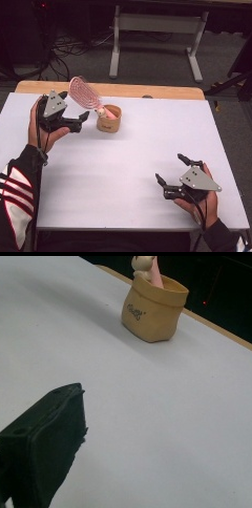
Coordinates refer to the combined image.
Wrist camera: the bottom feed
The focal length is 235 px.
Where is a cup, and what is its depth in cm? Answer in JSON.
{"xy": [153, 307], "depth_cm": 30.0}
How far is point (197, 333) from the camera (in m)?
0.416
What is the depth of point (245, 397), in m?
0.284
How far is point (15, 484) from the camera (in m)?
0.061
